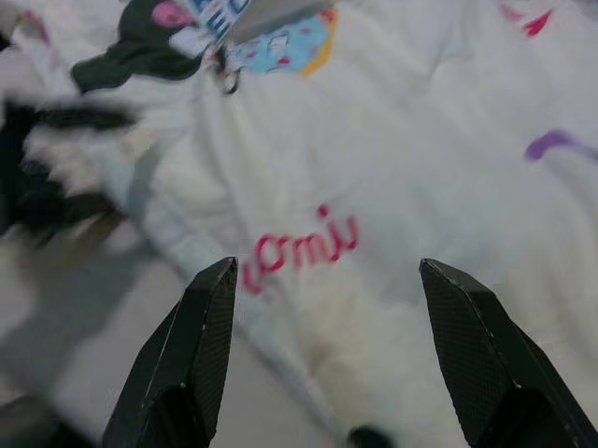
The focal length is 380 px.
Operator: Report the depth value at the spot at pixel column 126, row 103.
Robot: 32.5 centimeters.
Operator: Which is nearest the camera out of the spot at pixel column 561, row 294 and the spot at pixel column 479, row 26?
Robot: The spot at pixel column 561, row 294.
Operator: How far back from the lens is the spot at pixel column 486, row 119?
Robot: 25.0 centimeters.
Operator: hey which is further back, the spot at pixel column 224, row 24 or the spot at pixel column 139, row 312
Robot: The spot at pixel column 224, row 24.
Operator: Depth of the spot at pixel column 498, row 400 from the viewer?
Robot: 7.0 centimeters.
